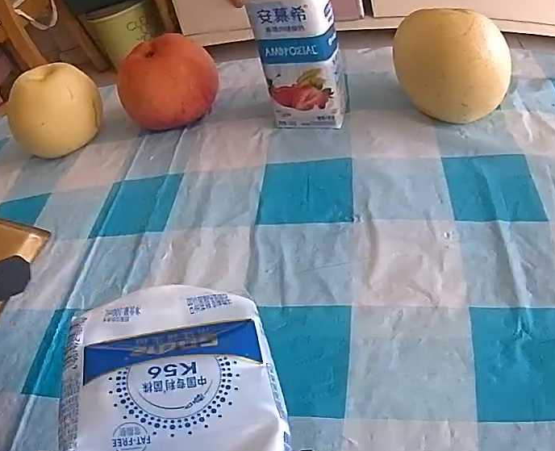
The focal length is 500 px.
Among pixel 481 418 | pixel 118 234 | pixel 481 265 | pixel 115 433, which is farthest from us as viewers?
pixel 118 234

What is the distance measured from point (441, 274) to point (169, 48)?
24.5cm

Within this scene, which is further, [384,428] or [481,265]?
[481,265]

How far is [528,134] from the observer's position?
0.30m

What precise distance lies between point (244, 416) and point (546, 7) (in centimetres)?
147.6

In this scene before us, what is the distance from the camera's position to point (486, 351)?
201mm

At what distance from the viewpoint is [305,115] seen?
1.098ft

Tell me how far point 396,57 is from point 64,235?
255 mm

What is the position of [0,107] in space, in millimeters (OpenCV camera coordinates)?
(-1026, -508, 1677)

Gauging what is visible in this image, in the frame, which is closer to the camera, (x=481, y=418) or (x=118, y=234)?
(x=481, y=418)

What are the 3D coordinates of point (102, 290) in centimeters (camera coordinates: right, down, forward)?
(-9.9, 3.5, 26.8)

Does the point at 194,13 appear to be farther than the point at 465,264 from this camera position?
Yes

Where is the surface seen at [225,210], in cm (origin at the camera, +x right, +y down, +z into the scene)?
(-3.0, -0.9, 29.5)

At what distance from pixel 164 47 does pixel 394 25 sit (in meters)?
1.12

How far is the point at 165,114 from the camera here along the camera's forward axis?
0.36m

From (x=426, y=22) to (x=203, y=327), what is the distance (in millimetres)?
255

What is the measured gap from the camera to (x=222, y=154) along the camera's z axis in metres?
0.34

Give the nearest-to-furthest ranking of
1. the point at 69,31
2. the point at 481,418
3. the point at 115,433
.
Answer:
the point at 115,433, the point at 481,418, the point at 69,31

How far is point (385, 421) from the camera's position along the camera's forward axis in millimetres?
186

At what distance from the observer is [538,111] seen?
320 mm

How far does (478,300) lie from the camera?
220mm

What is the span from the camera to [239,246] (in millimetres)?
271
